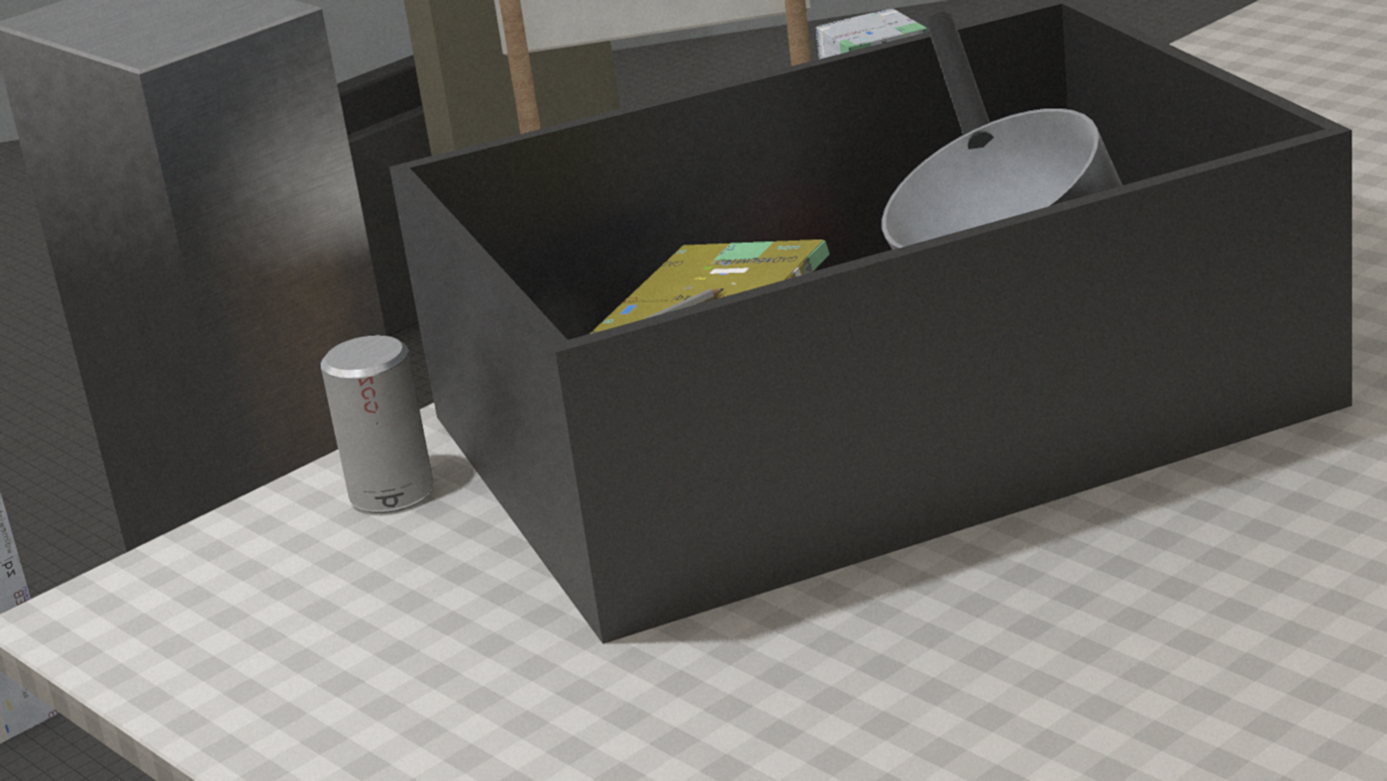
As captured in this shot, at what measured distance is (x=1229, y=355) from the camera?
1.745 meters

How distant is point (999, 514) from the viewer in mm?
1721

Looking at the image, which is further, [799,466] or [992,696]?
[799,466]

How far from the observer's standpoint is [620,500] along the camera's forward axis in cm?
159.8

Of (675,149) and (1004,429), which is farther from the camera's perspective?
(675,149)

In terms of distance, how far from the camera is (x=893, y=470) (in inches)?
65.82

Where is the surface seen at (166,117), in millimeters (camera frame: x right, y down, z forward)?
(-638, -331, 2935)

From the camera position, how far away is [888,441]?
166.1 centimetres

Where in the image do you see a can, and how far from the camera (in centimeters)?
[377, 423], 180.2 centimeters

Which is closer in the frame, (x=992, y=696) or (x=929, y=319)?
(x=992, y=696)

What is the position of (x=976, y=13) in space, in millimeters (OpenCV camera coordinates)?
(617, -822, 5280)

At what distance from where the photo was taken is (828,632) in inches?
63.58

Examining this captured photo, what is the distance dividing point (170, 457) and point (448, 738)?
1.794 m

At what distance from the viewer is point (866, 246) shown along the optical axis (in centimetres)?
205.3

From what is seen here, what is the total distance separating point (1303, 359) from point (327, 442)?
173.2cm

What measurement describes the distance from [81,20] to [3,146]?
2.272 metres

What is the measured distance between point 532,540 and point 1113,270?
458 mm

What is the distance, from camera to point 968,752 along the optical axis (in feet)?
4.840
